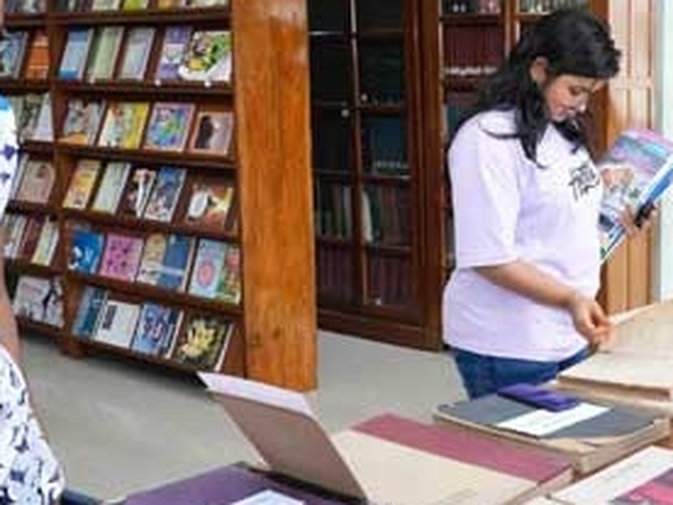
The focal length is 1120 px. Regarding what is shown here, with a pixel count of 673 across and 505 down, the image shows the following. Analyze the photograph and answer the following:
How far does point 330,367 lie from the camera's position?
540 cm

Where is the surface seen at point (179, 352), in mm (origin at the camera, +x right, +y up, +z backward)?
(-690, -447, -5225)

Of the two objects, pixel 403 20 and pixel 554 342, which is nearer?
pixel 554 342

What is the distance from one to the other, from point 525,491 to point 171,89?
4.00 metres

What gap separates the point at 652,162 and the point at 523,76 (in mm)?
463

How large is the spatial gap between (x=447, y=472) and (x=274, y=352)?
3566 millimetres

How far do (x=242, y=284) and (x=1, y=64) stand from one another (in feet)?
7.87

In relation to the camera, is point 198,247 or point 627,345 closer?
point 627,345

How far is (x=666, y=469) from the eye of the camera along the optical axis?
134 centimetres

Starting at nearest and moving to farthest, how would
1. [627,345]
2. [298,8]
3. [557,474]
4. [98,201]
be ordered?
[557,474] → [627,345] → [298,8] → [98,201]

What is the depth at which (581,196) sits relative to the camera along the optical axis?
224cm

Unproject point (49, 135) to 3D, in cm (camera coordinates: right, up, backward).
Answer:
(-144, 60, -603)

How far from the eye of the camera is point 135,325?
5518mm

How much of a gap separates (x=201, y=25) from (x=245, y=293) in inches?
46.8

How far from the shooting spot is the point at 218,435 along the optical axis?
14.7 ft

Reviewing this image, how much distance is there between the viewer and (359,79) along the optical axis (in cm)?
588

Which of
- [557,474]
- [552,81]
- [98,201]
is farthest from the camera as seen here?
[98,201]

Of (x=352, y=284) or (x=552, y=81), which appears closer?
(x=552, y=81)

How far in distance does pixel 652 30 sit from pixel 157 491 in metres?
4.21

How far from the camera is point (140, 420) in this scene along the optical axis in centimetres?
475

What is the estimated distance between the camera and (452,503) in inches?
50.6

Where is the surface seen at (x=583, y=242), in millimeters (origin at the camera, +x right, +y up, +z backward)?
(502, 19, -2244)

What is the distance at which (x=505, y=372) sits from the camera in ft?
7.27
